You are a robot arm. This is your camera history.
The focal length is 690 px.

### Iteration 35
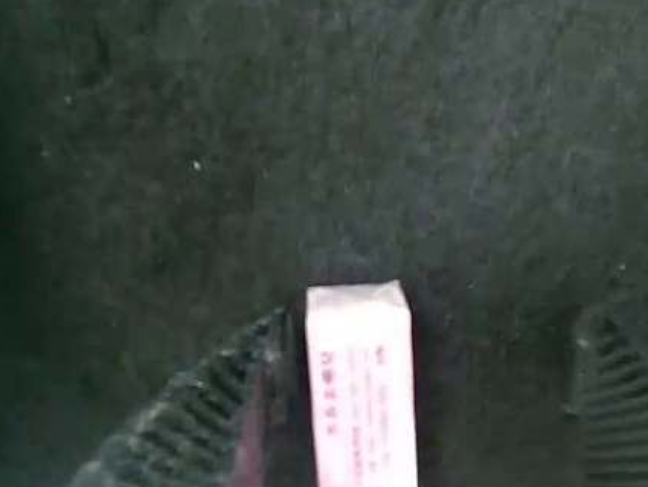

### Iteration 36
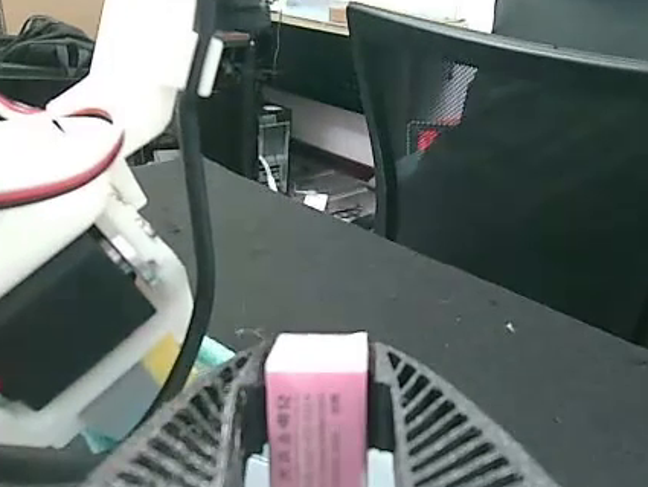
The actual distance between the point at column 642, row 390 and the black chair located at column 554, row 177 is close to 0.276 metres.
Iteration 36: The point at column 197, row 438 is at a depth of 0.100 metres.
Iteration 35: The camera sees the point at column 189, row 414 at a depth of 0.102 metres.
